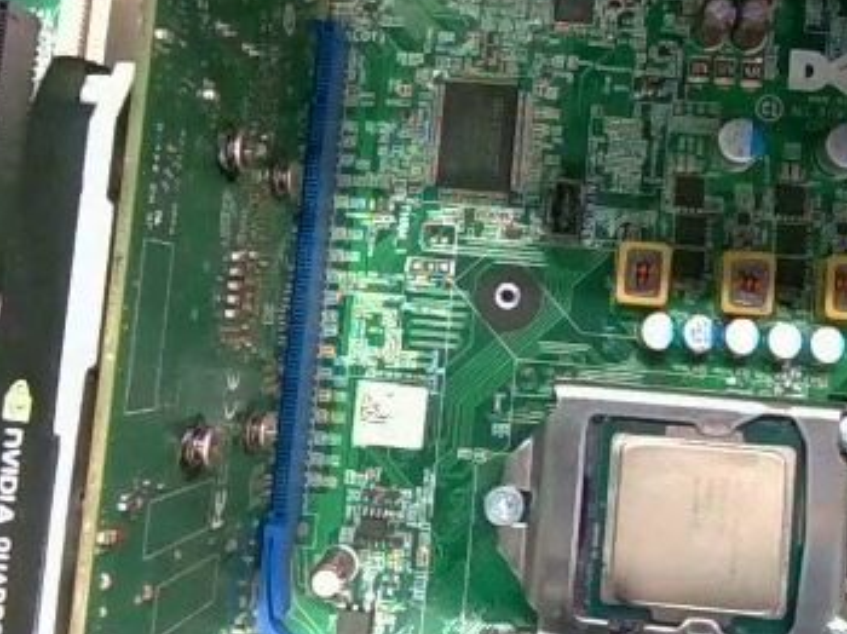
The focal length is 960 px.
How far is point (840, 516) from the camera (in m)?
0.169
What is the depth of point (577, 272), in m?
0.177
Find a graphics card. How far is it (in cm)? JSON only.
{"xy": [30, 468], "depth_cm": 10.7}
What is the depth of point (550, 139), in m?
0.179
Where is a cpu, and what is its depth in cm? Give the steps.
Position in the image: (695, 521)
Edges: (611, 517), (790, 533)
Size in the image = √((790 - 611)² + (533 - 517)²) = 180 px
Actual size ≈ 3.1 cm
Depth = focal length · actual size / size in the image = 960 · 3.1 / 180 = 16.5 cm
